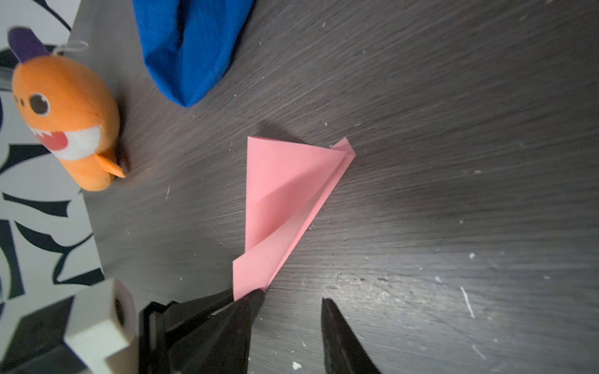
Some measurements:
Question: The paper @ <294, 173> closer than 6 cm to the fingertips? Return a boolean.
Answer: False

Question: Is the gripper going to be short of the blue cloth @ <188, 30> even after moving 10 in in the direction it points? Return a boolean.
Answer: False

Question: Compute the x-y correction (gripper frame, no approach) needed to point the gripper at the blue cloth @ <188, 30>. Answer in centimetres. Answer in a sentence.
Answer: The sideways and vertical offset from the gripper's axis to the blue cloth @ <188, 30> is 7.3 cm left and 11.8 cm up.

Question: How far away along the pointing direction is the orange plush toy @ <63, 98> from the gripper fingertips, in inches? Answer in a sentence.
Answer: The forward distance from the fingertips along the gripper's axis to the orange plush toy @ <63, 98> is 8.2 in.

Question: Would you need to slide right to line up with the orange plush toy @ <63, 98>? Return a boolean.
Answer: False

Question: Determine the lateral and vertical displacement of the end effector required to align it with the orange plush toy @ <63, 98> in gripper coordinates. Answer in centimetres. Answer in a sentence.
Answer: In the gripper frame, pointing the fingers straight at the orange plush toy @ <63, 98> calls for a shift of 26.1 cm left and 6.7 cm up.

